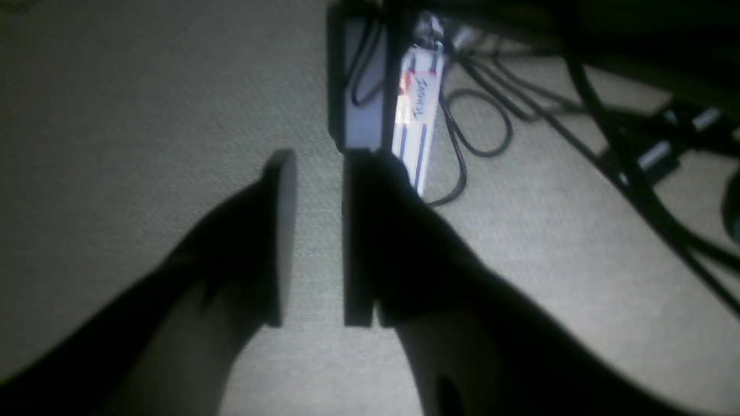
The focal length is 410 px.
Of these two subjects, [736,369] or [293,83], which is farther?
[736,369]

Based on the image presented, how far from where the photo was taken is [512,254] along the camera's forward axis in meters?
0.809

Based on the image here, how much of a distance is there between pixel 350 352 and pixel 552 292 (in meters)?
0.435

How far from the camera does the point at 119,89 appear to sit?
1.917ft

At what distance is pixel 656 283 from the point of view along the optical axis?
881mm

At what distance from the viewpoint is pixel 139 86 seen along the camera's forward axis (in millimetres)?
587

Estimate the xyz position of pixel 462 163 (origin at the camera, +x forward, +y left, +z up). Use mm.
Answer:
(704, -152, 75)

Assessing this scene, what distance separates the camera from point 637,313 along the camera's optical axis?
3.001 feet

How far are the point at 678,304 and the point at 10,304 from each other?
136.0cm

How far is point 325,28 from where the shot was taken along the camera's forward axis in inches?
22.91

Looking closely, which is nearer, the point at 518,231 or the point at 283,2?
the point at 283,2

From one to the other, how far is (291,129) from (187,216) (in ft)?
0.816

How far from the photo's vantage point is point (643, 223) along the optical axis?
0.806 metres

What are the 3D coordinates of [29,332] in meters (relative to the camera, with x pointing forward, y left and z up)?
(0.793, 0.706, -0.259)

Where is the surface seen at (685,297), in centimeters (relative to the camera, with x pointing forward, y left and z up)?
(90.7, -64.3, -18.3)

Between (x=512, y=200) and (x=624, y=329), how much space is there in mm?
436

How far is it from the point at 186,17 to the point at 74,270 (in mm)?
524

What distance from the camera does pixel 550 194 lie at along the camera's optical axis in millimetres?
753

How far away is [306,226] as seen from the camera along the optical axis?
2.438 ft

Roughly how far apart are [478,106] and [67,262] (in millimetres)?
783
